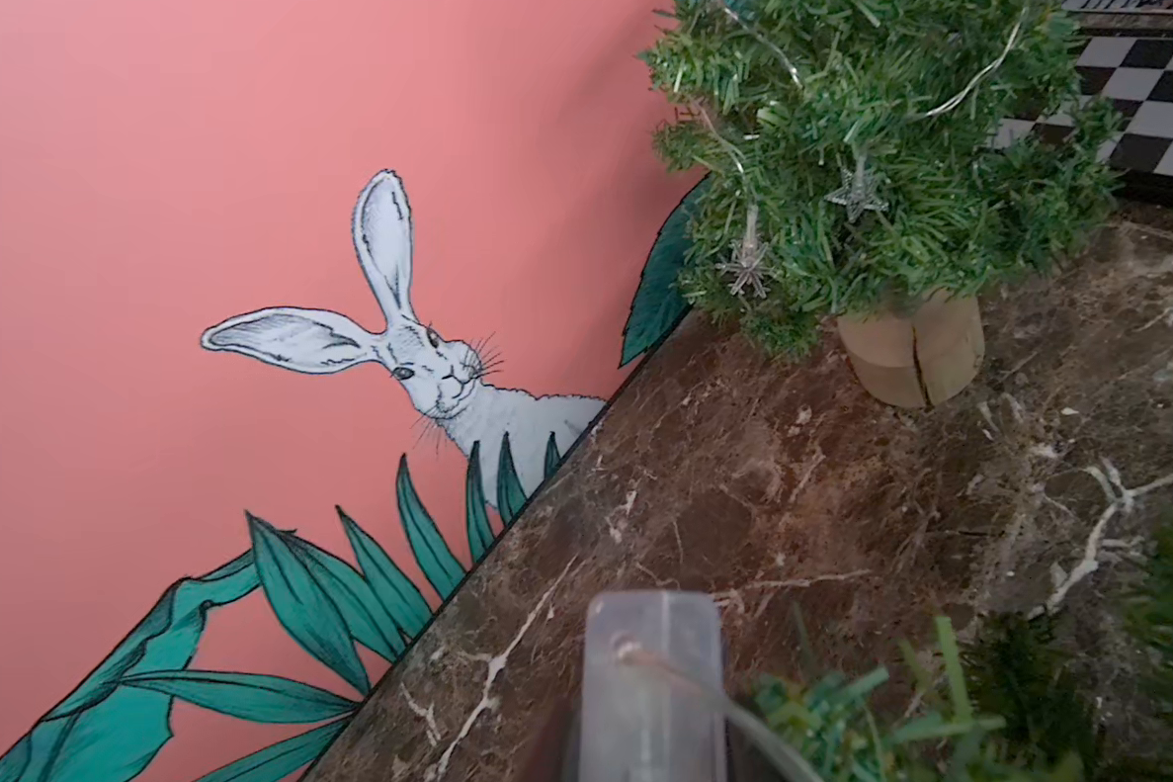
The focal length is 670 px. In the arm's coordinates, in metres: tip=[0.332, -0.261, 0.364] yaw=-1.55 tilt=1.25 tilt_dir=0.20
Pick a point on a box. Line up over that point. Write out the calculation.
Box: at (647, 765)
Going straight down, the gripper lands at: (650, 731)
Gap right in the picture: about 0.008 m
Gap up in the picture: about -0.008 m
Picture right, in the arm's axes = (cos(yaw), sin(yaw)) = (cos(-1.55), sin(-1.55)) = (0.021, -1.000)
Picture up, in the arm's axes = (-sin(yaw), cos(yaw)) = (1.000, 0.021)
Move = gap right * picture right + gap up * picture up = 0.008 * (0.021, -1.000) + (-0.008) * (1.000, 0.021) = (-0.008, -0.008) m
New position = tip + move = (0.332, -0.261) + (-0.008, -0.008) = (0.324, -0.269) m
Length of the move = sqrt((-0.008)^2 + (-0.008)^2) = 0.011 m
Lined up to begin with (within 0.02 m)? 0.011 < 0.02, so yes
